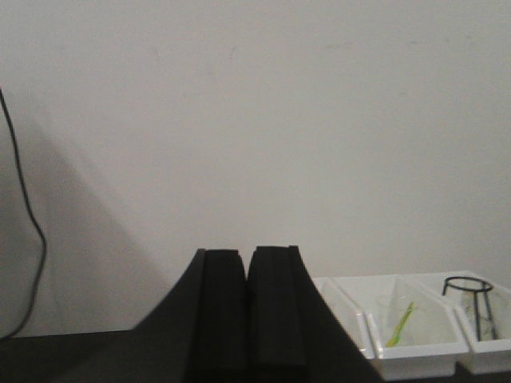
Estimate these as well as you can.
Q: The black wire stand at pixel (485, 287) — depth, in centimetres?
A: approximately 76.3cm
